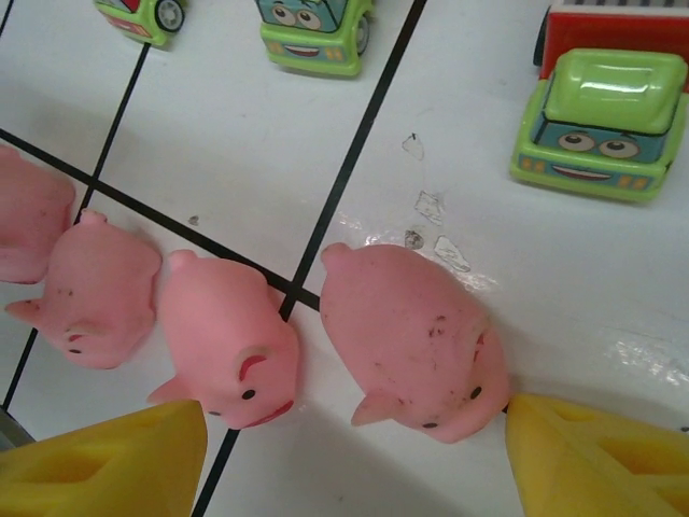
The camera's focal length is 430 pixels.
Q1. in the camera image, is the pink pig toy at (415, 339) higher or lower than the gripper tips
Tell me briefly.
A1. The pink pig toy at (415, 339) is higher in the camera image.

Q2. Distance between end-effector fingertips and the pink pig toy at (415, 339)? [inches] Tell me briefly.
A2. roughly 0.9 in

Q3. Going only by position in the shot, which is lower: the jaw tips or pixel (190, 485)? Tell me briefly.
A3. Pixel (190, 485) is lower in the shot.

